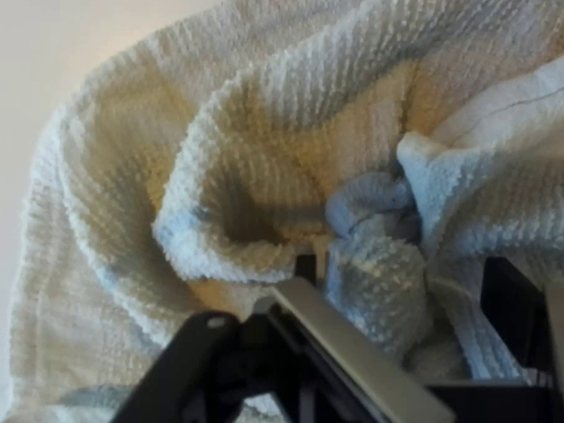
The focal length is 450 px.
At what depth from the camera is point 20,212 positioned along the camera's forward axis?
0.673 ft

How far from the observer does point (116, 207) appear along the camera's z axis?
16.0 centimetres

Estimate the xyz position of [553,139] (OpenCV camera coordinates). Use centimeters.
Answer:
(8.0, -2.1, 12.8)

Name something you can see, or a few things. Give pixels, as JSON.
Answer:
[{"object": "bunched ridge", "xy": [379, 286]}]

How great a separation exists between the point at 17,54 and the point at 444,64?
0.551ft

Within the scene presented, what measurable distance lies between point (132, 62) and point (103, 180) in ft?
0.14

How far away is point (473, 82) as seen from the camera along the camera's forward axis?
15.3cm

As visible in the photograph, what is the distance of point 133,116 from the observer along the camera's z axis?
0.542ft

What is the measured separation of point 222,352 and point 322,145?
81 millimetres

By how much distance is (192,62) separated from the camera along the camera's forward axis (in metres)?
0.17

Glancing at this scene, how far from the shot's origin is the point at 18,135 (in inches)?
7.90

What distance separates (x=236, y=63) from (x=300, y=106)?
35mm

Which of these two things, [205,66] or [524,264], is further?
[205,66]

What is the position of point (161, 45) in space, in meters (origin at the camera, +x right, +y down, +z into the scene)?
(-0.042, -0.059, 0.167)

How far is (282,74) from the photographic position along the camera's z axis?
0.15m

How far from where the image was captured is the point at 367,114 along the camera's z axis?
0.15 metres
